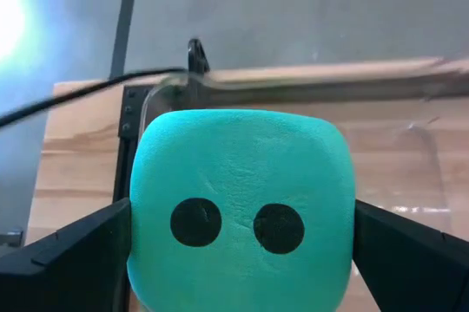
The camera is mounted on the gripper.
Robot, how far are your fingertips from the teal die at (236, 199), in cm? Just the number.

1.9

